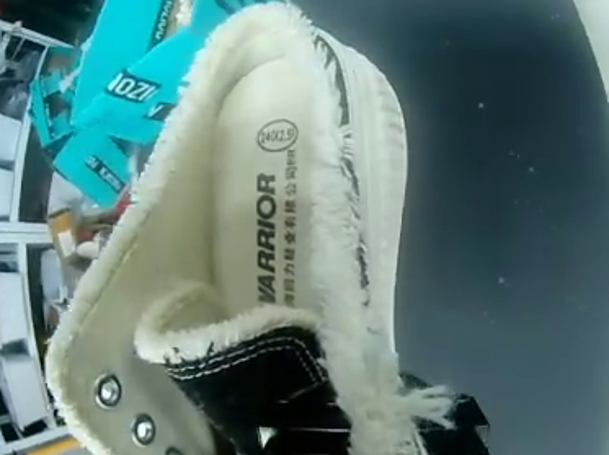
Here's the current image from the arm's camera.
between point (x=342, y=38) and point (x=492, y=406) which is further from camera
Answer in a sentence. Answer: Given point (x=342, y=38) and point (x=492, y=406), the farther one from the lens is point (x=342, y=38).
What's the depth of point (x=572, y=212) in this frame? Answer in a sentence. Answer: The camera sees point (x=572, y=212) at a depth of 24.4 centimeters.
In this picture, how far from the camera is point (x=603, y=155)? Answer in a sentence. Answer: Measured from the camera, point (x=603, y=155) is 22.9 centimeters away.
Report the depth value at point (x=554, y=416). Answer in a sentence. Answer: Point (x=554, y=416) appears at a camera distance of 23.3 centimeters.
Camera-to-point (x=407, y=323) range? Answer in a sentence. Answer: Measured from the camera, point (x=407, y=323) is 31.8 centimeters away.
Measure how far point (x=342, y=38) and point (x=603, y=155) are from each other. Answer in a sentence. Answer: The real-world distance between point (x=342, y=38) and point (x=603, y=155) is approximately 32.2 centimeters.
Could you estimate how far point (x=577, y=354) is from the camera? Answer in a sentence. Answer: The distance between the lens and point (x=577, y=354) is 23.0 centimeters.
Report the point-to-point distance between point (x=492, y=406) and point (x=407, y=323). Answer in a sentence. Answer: distance from point (x=492, y=406) to point (x=407, y=323) is roughly 12.4 centimeters
